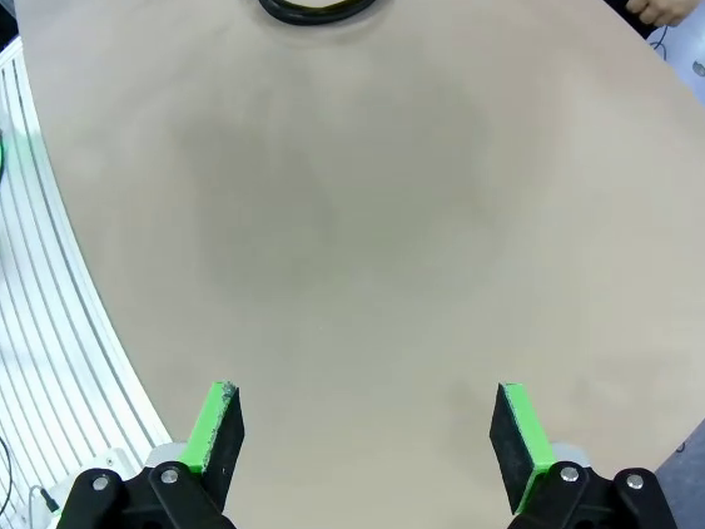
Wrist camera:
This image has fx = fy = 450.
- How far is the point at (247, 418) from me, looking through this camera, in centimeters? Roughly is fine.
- about 33 cm
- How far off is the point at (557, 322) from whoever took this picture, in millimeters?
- about 325 mm
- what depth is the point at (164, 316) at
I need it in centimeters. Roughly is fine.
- about 35 cm
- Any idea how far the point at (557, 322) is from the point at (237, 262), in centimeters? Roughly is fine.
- about 26 cm
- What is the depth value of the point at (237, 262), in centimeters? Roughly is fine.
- about 36 cm
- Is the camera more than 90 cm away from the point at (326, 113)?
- no
